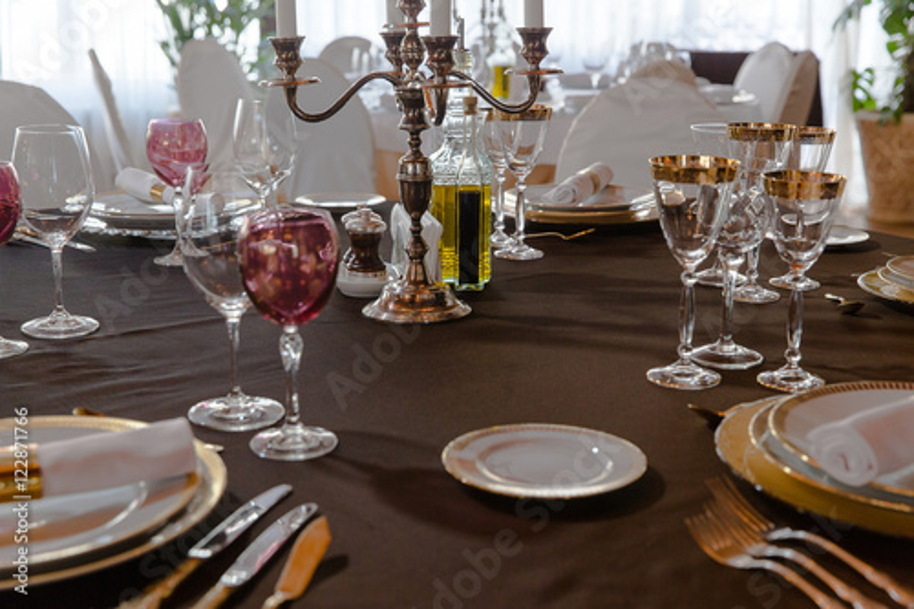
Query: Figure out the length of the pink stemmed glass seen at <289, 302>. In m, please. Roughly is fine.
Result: 0.2 meters
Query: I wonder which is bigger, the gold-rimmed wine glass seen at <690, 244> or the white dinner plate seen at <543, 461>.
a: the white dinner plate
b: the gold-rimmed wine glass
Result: b
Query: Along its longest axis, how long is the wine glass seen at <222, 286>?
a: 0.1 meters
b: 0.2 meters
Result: b
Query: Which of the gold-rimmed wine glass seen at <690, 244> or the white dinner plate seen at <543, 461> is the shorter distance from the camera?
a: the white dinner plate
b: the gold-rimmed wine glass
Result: a
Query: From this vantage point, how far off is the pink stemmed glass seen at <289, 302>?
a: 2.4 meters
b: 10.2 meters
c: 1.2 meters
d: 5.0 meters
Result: c
